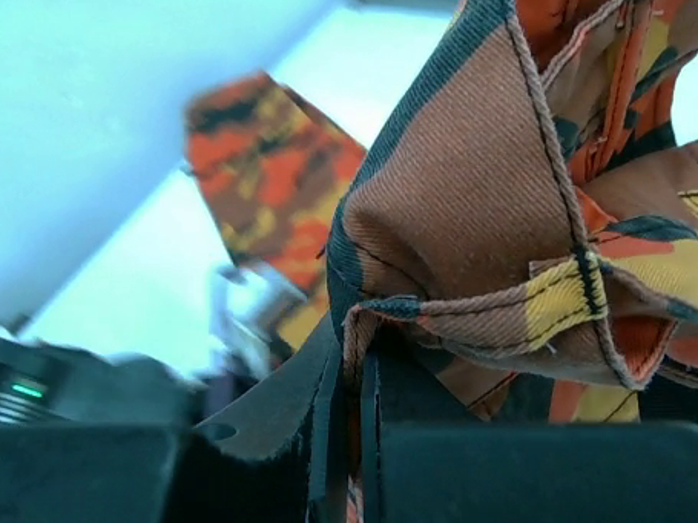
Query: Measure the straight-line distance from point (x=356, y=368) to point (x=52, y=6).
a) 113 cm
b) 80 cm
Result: b)
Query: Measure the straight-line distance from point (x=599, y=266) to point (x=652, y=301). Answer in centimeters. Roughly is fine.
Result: 1 cm.
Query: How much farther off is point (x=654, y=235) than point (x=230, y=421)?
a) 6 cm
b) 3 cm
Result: b)
